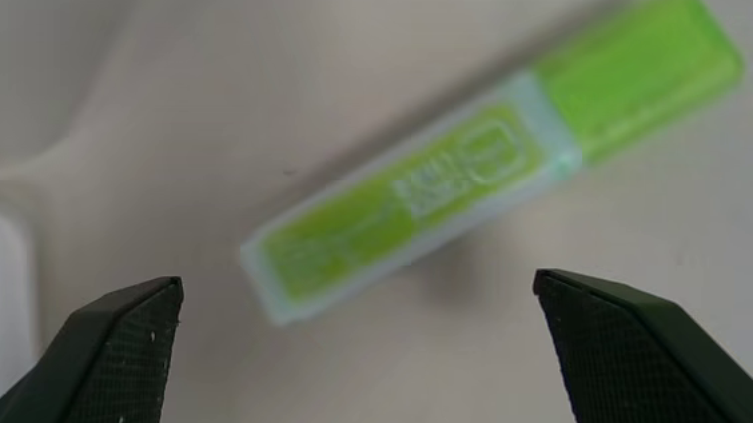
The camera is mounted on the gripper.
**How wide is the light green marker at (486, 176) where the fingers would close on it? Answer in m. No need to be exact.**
0.02 m

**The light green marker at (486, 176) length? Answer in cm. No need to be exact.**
10 cm

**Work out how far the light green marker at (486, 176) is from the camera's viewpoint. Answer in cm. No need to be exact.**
10 cm

